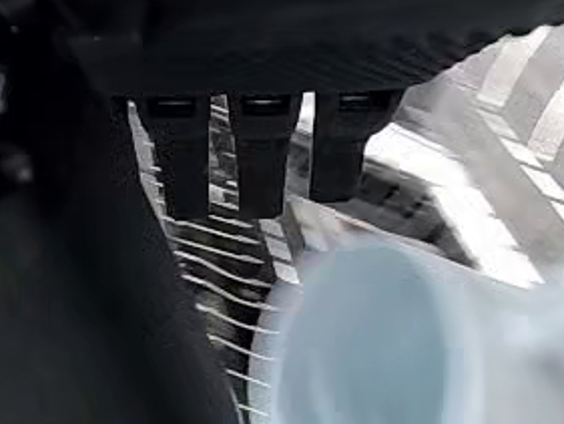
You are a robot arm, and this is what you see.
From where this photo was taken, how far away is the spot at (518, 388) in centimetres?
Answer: 15.2 cm
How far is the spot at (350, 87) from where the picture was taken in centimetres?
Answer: 8.6 cm
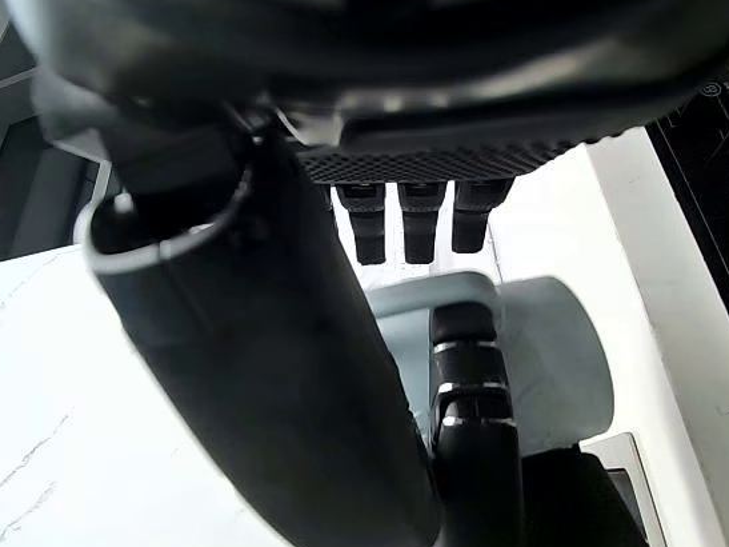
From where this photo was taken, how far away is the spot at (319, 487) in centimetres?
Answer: 6.6 cm
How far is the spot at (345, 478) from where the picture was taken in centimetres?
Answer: 6.6 cm
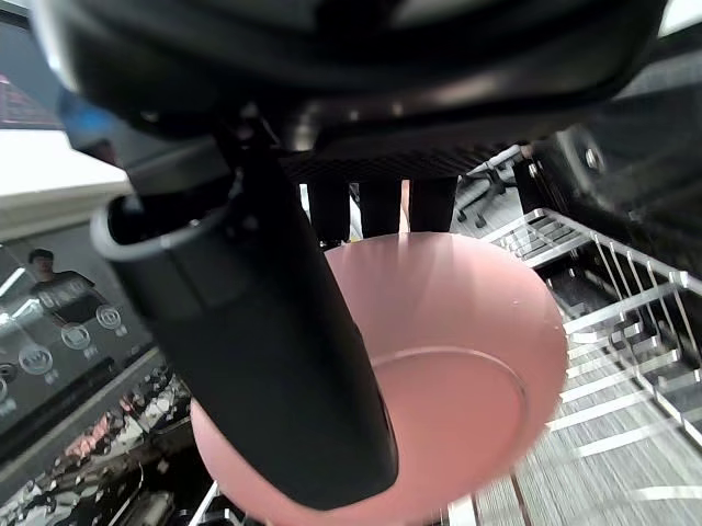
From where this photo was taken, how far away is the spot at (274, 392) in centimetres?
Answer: 5.6 cm
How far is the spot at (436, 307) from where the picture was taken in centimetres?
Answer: 9.5 cm
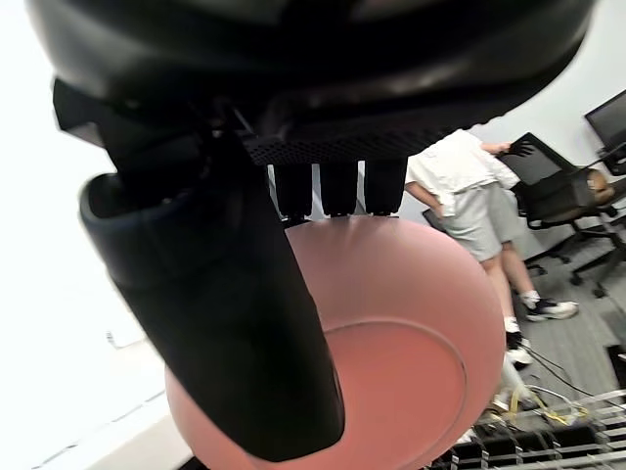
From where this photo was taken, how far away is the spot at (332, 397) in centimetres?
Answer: 7.1 cm
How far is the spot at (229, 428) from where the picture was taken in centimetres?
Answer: 6.3 cm
